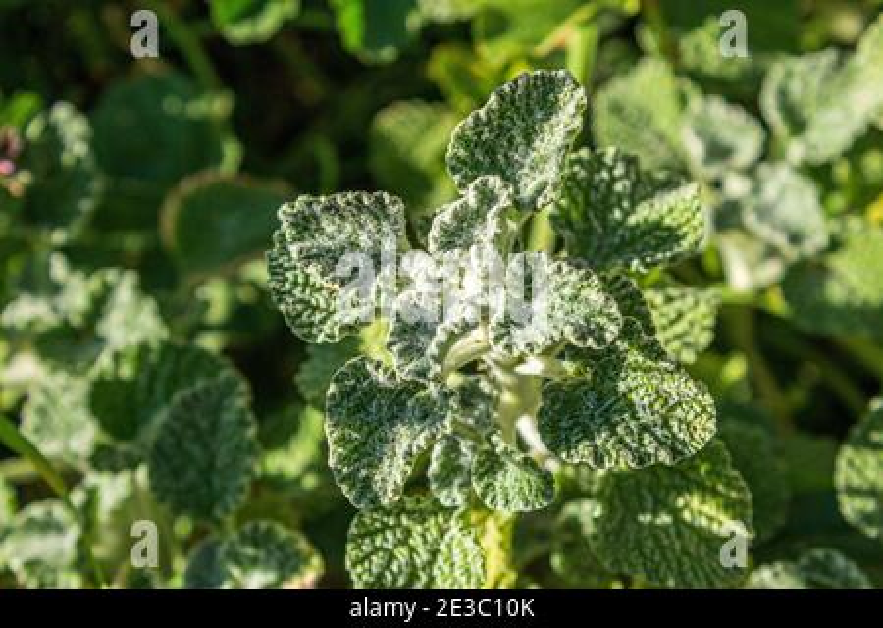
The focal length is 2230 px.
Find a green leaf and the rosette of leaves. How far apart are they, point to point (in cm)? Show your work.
Green leaf: at (626, 409), depth ≈ 40.6 cm
Rosette of leaves: at (507, 354), depth ≈ 39.8 cm
Offset in the image plane ≈ 2.4 cm
Depth offset = 40.6 − 39.8 = 0.8 cm
Distance = √(offset in the image plane² + depth offset²) = √(2.4² + 0.8²) = 2.5 cm
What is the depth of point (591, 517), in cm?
44.9
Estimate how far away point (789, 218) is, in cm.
50.3
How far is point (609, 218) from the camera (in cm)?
43.6
